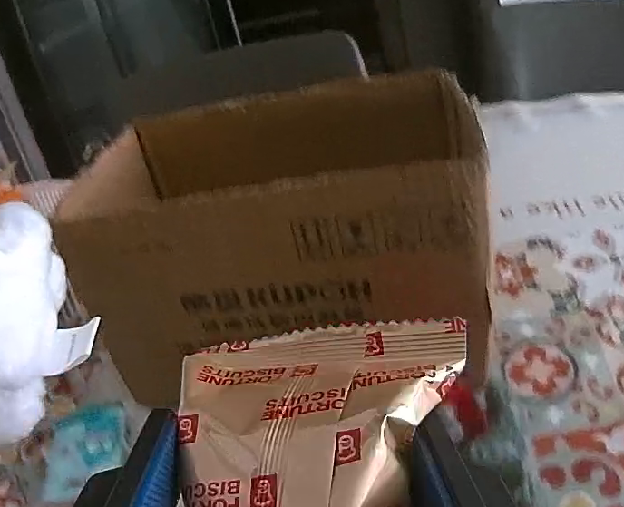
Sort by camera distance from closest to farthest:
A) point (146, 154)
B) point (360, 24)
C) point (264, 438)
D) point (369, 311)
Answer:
point (264, 438), point (369, 311), point (146, 154), point (360, 24)

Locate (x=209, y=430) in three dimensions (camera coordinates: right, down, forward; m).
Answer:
(-0.020, 0.035, 0.107)

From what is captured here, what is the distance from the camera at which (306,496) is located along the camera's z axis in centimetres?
9.1

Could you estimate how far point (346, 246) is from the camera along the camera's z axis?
0.267m

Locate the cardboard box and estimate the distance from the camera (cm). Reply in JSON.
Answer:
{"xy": [283, 251], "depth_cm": 27.2}

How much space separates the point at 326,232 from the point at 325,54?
19.37 inches

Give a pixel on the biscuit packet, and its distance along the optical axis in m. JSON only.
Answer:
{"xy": [319, 505], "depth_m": 0.089}

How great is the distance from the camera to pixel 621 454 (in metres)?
0.261

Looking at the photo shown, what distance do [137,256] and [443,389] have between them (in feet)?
0.698

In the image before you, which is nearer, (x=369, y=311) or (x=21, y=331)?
(x=21, y=331)

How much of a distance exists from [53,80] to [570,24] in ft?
5.035

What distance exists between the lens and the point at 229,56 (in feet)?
2.331

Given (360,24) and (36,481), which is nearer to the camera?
(36,481)

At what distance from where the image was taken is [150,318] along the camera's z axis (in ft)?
1.017

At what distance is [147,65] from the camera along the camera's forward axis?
1.589m

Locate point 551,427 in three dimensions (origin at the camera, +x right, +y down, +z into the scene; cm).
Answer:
(13.8, 9.8, 28.9)

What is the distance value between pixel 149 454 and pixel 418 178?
18.0 cm

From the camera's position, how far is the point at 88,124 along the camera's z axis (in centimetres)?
171.0

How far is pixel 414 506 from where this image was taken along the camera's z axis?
0.097 m
